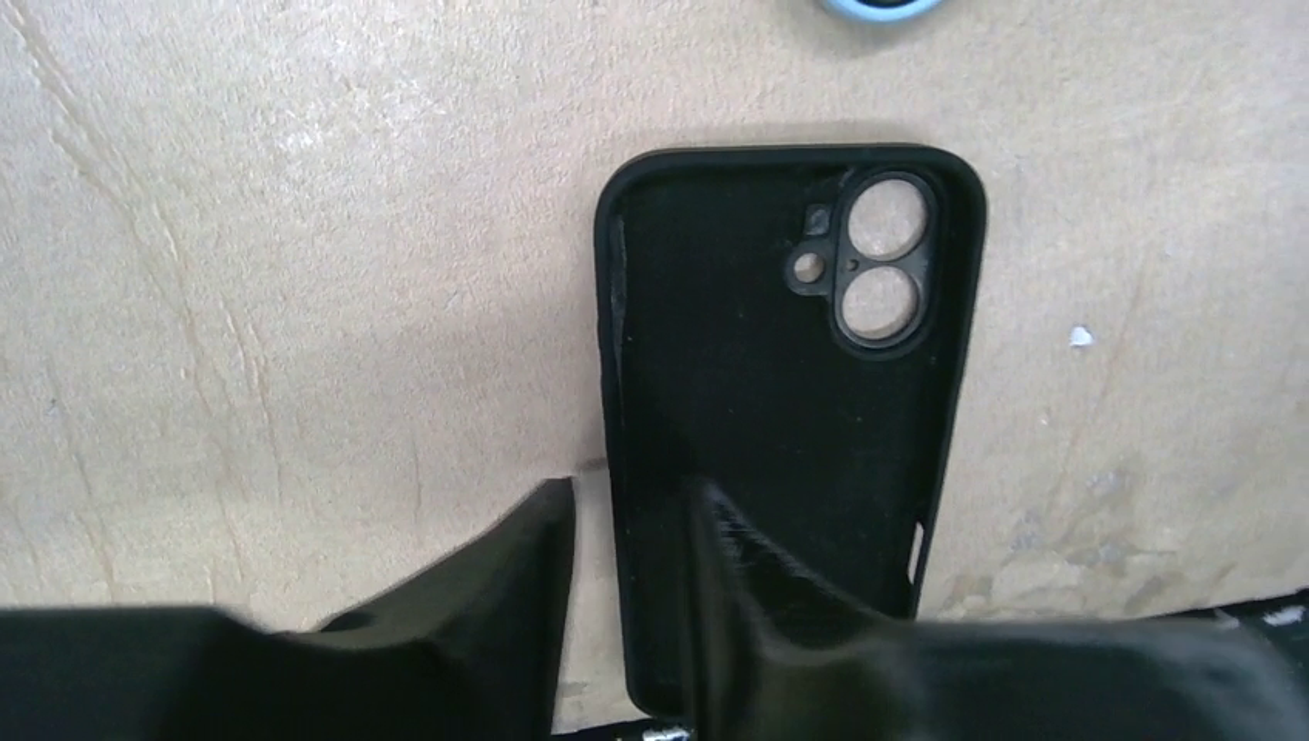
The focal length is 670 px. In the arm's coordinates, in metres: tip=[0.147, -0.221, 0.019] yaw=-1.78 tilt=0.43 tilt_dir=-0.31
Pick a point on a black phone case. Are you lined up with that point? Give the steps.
Black phone case: at (788, 412)
Spot straight below the gripper: (629, 469)
Offset right in the picture ≈ 0.037 m
Offset up in the picture ≈ 0.014 m
Picture right, in the arm's axes = (cos(yaw), sin(yaw)) = (cos(-1.78), sin(-1.78)) = (-0.208, -0.978)
Picture up, in the arm's axes = (-sin(yaw), cos(yaw)) = (0.978, -0.208)
Move = offset right × picture right + offset up × picture up = 0.037 × (-0.208, -0.978) + 0.014 × (0.978, -0.208) = (0.006, -0.039) m
New position = tip + move = (0.147, -0.221) + (0.006, -0.039) = (0.153, -0.260) m
Distance to move = √(0.006² + (-0.039)²) = 0.039 m
Lined up (within 0.02 m)? 0.039 ≥ 0.02, so no
